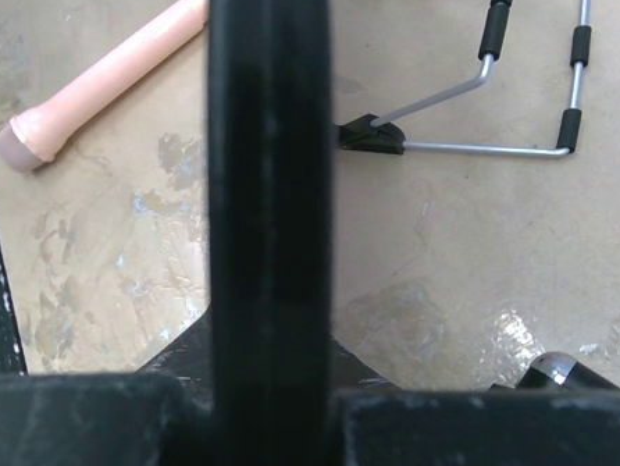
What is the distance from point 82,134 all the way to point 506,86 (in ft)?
1.168

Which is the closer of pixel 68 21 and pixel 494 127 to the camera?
pixel 494 127

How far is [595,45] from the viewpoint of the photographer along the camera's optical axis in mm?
360

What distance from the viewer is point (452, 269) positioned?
343 mm

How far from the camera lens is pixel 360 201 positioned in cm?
37.6

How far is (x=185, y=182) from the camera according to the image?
16.83 inches

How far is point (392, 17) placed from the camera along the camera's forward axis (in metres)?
0.416

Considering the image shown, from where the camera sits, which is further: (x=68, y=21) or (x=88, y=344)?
(x=68, y=21)

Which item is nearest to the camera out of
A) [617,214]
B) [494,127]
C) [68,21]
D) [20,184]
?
[617,214]

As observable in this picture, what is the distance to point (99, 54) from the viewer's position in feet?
1.677

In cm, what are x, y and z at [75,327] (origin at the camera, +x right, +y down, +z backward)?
(-18.4, 7.4, -41.7)

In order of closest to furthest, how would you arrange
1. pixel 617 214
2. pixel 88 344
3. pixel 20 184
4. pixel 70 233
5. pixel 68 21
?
1. pixel 617 214
2. pixel 88 344
3. pixel 70 233
4. pixel 20 184
5. pixel 68 21

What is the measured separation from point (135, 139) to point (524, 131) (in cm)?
30.5

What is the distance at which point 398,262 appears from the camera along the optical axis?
1.163 ft

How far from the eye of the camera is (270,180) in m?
0.047

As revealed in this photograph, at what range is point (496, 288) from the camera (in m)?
0.331

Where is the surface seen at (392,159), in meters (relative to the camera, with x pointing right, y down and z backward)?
(0.056, -0.051, -0.379)

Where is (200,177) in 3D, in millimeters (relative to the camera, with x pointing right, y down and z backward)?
(-86, -44, -425)

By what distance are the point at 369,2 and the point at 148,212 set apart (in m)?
0.241

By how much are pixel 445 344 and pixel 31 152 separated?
1.202 feet

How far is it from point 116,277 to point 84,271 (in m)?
0.033

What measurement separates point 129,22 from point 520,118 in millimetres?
369

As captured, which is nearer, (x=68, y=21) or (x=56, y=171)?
(x=56, y=171)
